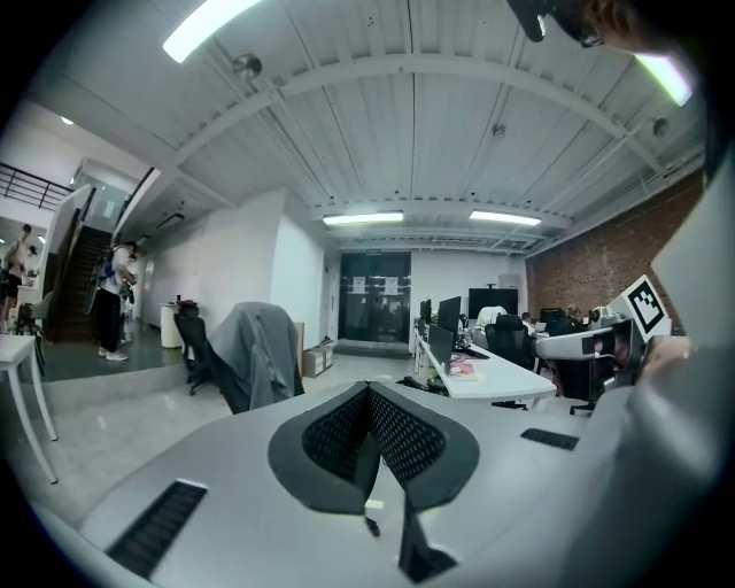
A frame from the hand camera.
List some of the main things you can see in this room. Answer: Desks, monitors, office chairs, stairs, people, ceiling lights, brick wall
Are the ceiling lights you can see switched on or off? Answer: The ceiling lights are switched on.
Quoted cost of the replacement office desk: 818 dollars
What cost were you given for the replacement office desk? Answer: 818 dollars
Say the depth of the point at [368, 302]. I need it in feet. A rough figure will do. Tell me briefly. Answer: About 15 feet from the camera.
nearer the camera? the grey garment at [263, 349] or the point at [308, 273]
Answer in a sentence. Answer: That's the grey garment at [263, 349].
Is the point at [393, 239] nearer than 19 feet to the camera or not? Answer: yes
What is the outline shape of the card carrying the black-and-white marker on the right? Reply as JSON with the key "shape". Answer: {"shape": "square"}
